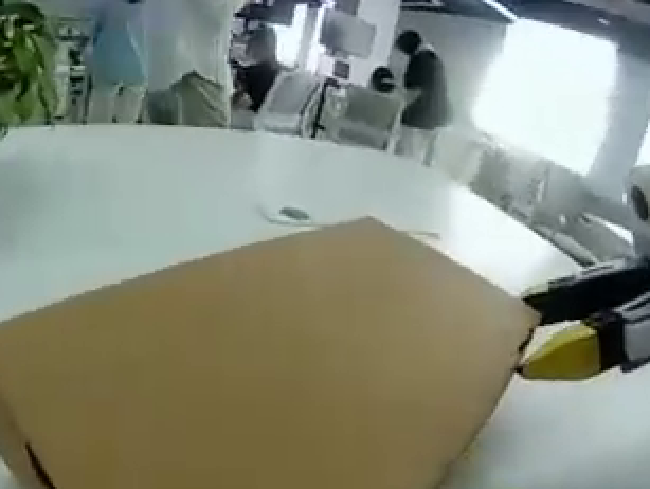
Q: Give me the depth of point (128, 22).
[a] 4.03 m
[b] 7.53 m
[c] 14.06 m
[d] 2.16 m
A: d
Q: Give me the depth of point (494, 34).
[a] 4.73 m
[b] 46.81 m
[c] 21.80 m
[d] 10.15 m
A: a
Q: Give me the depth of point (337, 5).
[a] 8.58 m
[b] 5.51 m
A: b
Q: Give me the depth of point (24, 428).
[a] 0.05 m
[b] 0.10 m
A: b
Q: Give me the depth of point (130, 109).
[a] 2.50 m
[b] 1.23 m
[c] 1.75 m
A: a
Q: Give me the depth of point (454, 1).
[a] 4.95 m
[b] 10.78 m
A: a
